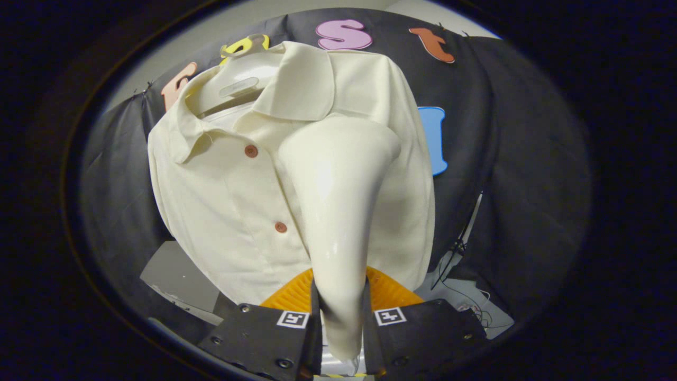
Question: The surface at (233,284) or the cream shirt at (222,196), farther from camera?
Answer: surface at (233,284)

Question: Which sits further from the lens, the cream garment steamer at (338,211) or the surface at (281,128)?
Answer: surface at (281,128)

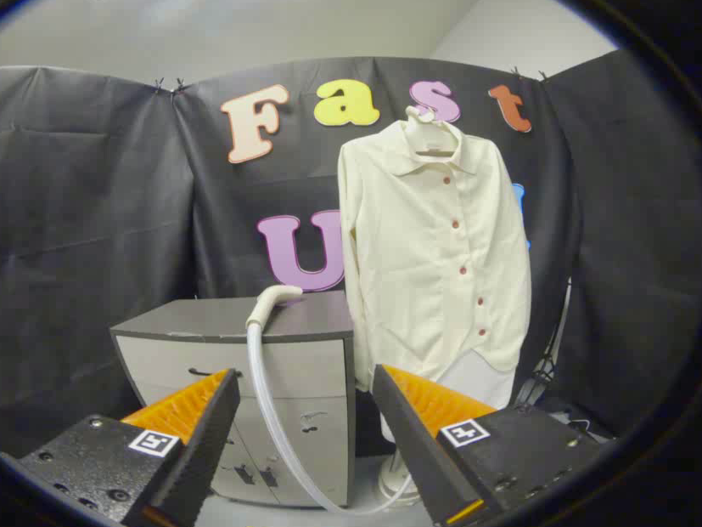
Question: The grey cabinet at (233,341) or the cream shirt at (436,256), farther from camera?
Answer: cream shirt

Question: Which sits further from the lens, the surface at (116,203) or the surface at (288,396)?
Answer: surface at (116,203)

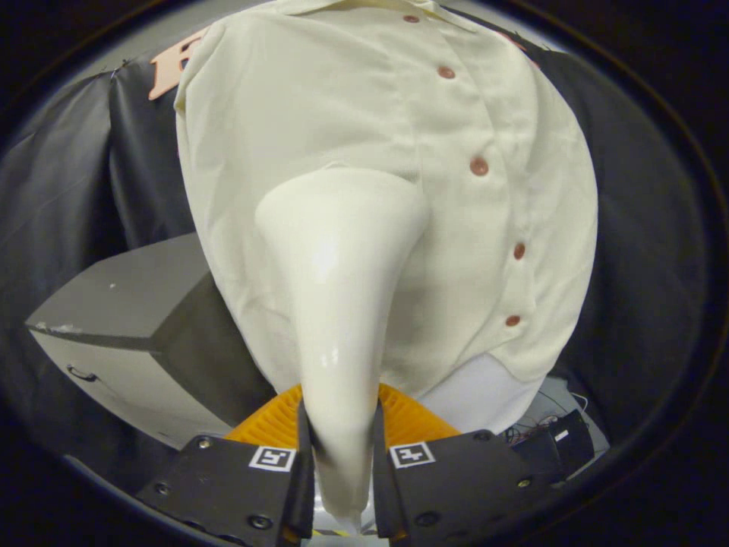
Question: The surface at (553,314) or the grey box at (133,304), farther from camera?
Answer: surface at (553,314)

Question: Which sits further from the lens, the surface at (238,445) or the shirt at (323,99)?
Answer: shirt at (323,99)

